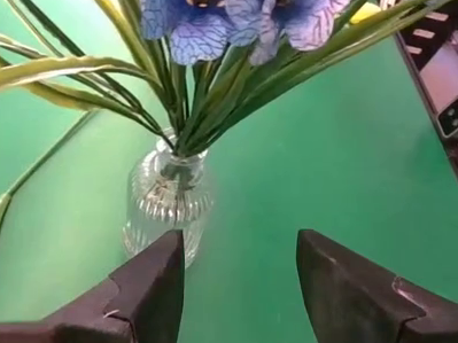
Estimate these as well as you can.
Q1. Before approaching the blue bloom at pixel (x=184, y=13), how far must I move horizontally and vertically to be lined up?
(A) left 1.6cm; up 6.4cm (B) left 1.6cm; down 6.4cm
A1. (A)

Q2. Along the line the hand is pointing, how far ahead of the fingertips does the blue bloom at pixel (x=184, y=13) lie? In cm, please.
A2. 1.2cm

